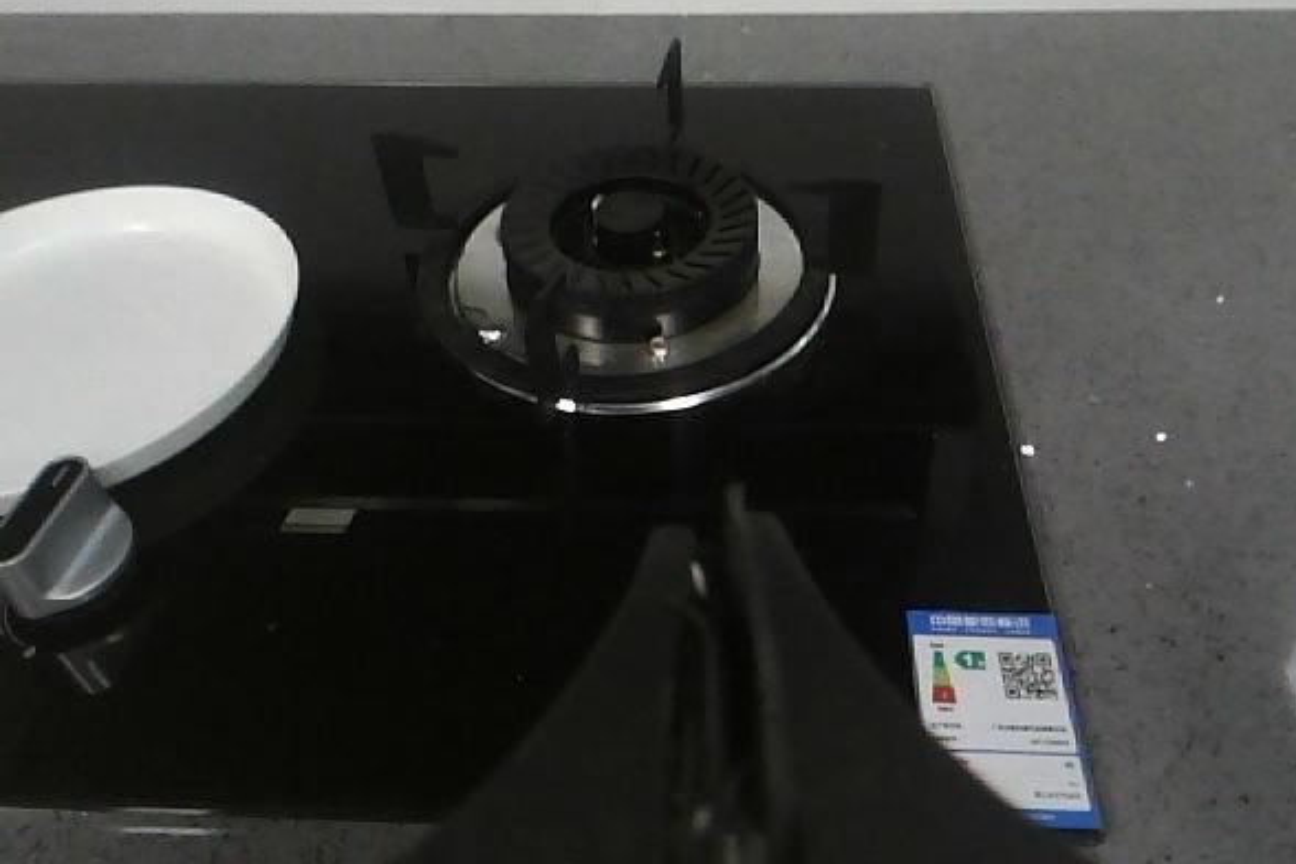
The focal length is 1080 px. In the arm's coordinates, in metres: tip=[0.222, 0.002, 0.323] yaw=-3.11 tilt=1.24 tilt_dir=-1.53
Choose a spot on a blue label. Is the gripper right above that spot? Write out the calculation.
Blue label: at (997, 699)
Going straight down, the gripper lands: below the image
Gap right in the image ≈ 0.073 m
Gap up in the image ≈ 0.106 m
Image right, in the arm's axes = (cos(yaw), sin(yaw)) = (cos(-3.11), sin(-3.11)) = (-1.000, -0.032)
Image up, in the arm's axes = (-sin(yaw), cos(yaw)) = (0.032, -1.000)
Move = gap right × image right + gap up × image up = 0.073 × (-1.000, -0.032) + 0.106 × (0.032, -1.000) = (-0.070, -0.108) m
New position = tip + move = (0.222, 0.002) + (-0.070, -0.108) = (0.152, -0.106) m
Length of the move = √((-0.070)² + (-0.108)²) = 0.129 m
Lined up (within 0.02 m)? 0.129 ≥ 0.02, so no
